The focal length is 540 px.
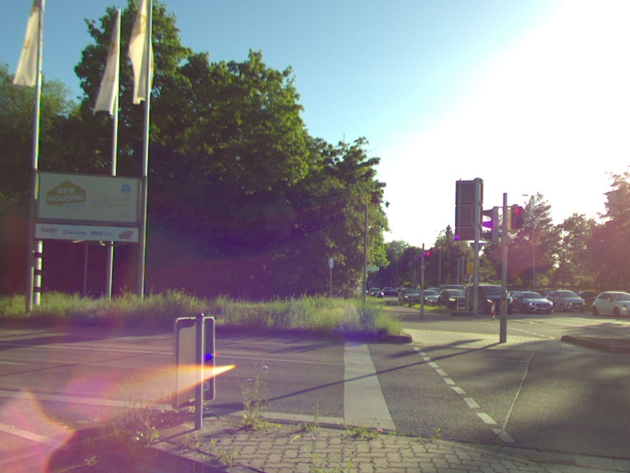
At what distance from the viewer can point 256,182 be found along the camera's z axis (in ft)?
116

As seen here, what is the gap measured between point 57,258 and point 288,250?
1648 cm

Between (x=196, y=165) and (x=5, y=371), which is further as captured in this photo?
(x=196, y=165)

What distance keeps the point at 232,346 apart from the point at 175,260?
25.9 m

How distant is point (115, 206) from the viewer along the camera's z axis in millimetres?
18537

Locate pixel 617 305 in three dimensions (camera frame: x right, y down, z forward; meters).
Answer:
(17.48, 3.81, 29.04)

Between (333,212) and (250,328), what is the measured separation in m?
24.9

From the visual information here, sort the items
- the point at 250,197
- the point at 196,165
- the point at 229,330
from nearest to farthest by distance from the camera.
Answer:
1. the point at 229,330
2. the point at 250,197
3. the point at 196,165

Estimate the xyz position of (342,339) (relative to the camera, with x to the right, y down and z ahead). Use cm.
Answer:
(67, 242, 1281)

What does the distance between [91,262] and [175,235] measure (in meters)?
7.25

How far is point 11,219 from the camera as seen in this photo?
1610 inches

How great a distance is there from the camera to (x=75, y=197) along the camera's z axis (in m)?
18.4

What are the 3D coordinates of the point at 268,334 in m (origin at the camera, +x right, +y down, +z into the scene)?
(-1.15, 2.40, 13.67)

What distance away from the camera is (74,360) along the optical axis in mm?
10085

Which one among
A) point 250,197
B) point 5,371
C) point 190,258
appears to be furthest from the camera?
point 250,197

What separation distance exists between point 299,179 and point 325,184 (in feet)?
27.0

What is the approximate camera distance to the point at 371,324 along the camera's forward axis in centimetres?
1288

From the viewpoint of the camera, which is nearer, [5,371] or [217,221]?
[5,371]

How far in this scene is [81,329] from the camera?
16.1 meters

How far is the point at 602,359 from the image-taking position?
9.33m

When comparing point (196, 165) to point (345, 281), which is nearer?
point (345, 281)

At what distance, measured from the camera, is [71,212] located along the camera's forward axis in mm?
18375

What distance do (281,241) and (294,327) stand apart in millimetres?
25550
